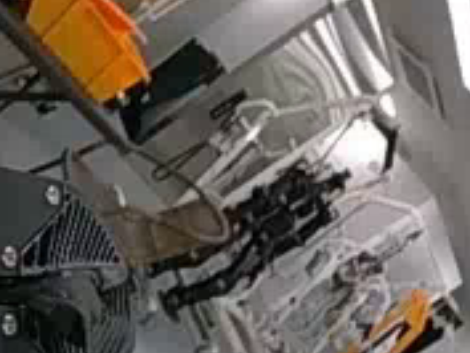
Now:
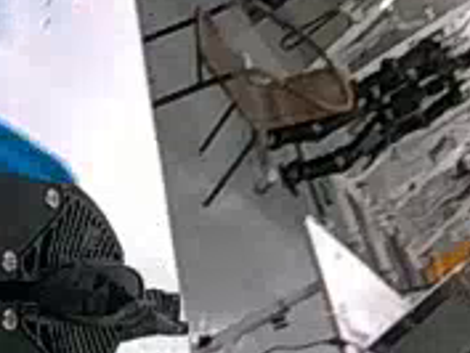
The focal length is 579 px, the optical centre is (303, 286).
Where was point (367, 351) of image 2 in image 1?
out of view
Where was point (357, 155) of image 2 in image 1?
[237, 277]
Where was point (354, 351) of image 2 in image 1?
out of view
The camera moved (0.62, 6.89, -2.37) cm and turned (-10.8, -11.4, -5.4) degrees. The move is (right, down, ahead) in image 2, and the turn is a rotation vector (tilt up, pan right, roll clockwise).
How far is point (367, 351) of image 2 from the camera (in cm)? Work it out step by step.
Same point in image 1: out of view, so can't triangulate
Depth by eye: about 111.9 cm
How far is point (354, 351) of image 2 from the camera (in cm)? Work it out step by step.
Same point in image 1: out of view, so can't triangulate
Depth by eye: about 107.3 cm
